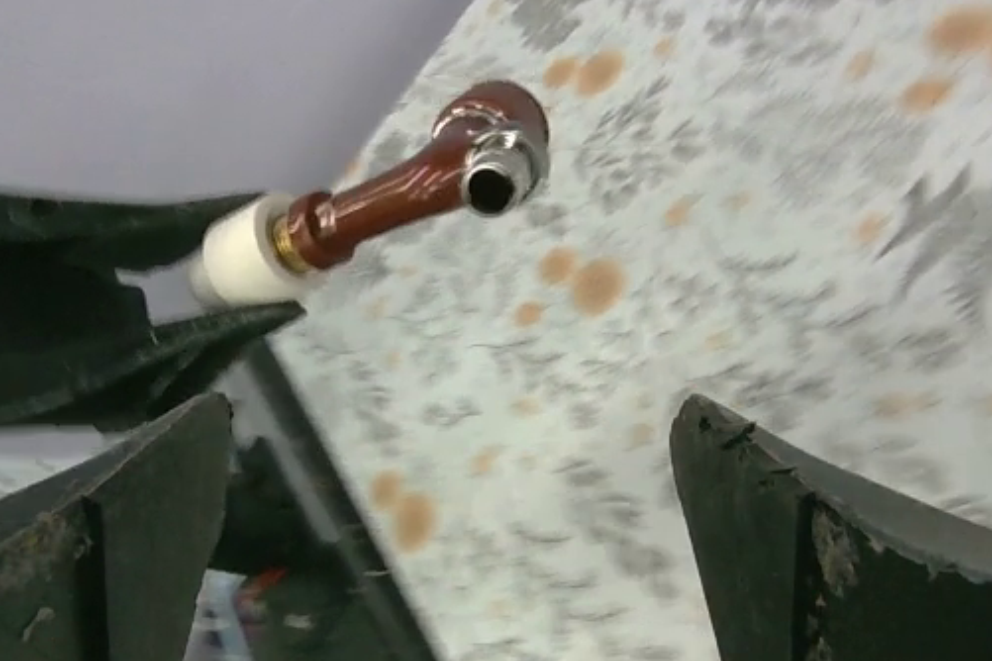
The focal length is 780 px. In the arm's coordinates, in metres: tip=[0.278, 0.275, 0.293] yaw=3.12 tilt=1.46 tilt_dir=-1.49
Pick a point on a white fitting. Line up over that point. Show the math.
White fitting: at (236, 272)
Going straight down, the gripper lands at: (895, 608)
Gap right in the image: about -0.115 m
Gap up in the image: about 0.096 m
Image right, in the arm's axes = (cos(yaw), sin(yaw)) = (cos(3.12), sin(3.12)) = (-1.000, 0.022)
Image up, in the arm's axes = (-sin(yaw), cos(yaw)) = (-0.022, -1.000)
Move = gap right * image right + gap up * image up = -0.115 * (-1.000, 0.022) + 0.096 * (-0.022, -1.000) = (0.113, -0.099) m
Target = tip + move = (0.278, 0.275) + (0.113, -0.099) = (0.391, 0.176) m
Distance to move = sqrt(0.113^2 + (-0.099)^2) = 0.150 m
Lined up already (within 0.02 m)? 0.150 >= 0.02, so no
